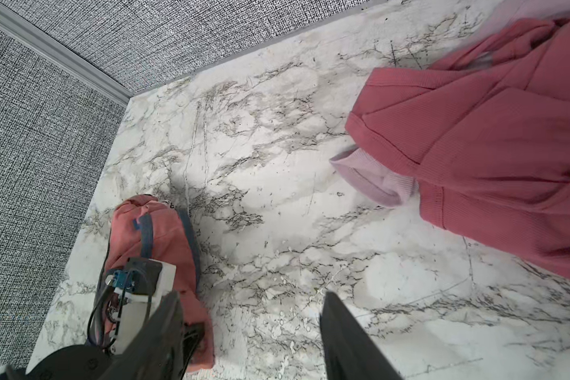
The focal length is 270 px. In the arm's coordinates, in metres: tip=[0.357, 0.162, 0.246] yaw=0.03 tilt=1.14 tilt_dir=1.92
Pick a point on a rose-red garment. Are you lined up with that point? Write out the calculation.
Rose-red garment: pixel (520, 141)
Where the gripper would land if it went straight down: (388, 326)
Offset right in the image ≈ 0.129 m
Offset up in the image ≈ 0.097 m
Image right, in the arm's axes = (cos(yaw), sin(yaw)) = (cos(0.03), sin(0.03)) = (1.000, 0.030)
Image up, in the arm's axes = (-sin(yaw), cos(yaw)) = (-0.030, 1.000)
Move = offset right × image right + offset up × image up = 0.129 × (1.000, 0.030) + 0.097 × (-0.030, 1.000) = (0.126, 0.101) m
Goal = tip + move = (0.357, 0.162) + (0.126, 0.101) = (0.483, 0.263) m
Distance to move = √(0.126² + 0.101²) = 0.161 m
Lined up (within 0.02 m)? 0.161 ≥ 0.02, so no
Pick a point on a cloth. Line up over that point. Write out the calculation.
Cloth: pixel (370, 172)
Where the gripper would land if it went straight down: (388, 326)
Offset right in the image ≈ 0.024 m, ignoring height (the point only appears left of the landing spot because of the viewpoint)
Offset up in the image ≈ 0.129 m
Image right, in the arm's axes = (cos(yaw), sin(yaw)) = (cos(0.03), sin(0.03)) = (1.000, 0.030)
Image up, in the arm's axes = (-sin(yaw), cos(yaw)) = (-0.030, 1.000)
Move = offset right × image right + offset up × image up = 0.024 × (1.000, 0.030) + 0.129 × (-0.030, 1.000) = (0.020, 0.130) m
Goal = tip + move = (0.357, 0.162) + (0.020, 0.130) = (0.377, 0.292) m
Distance to move = √(0.020² + 0.130²) = 0.132 m
Lined up before the move (within 0.02 m)? 0.132 ≥ 0.02, so no
